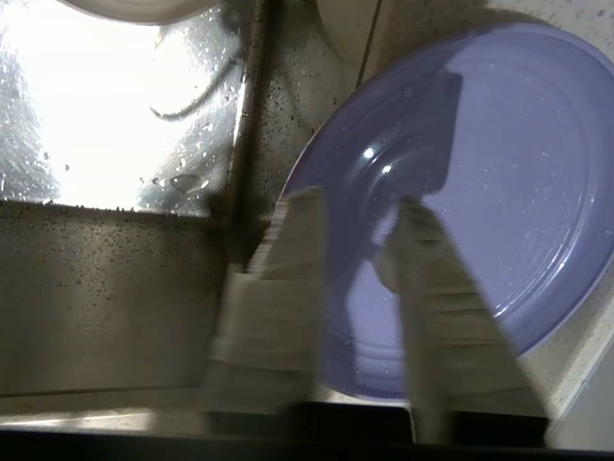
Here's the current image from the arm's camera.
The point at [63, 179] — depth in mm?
374mm
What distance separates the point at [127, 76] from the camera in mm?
353mm
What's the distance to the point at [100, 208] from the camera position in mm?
390mm
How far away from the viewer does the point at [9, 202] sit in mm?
368mm
